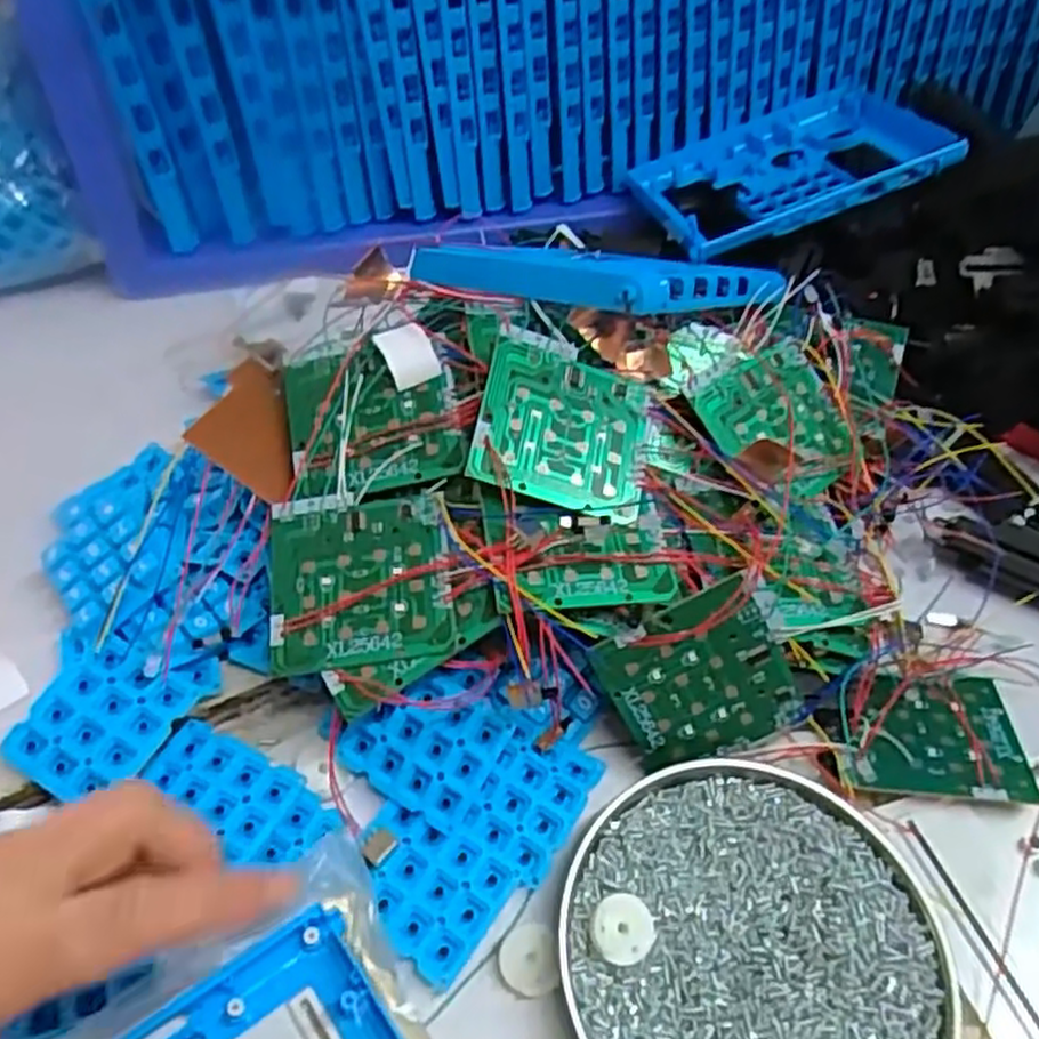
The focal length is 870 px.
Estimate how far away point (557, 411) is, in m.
0.358
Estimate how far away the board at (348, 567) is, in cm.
34.6
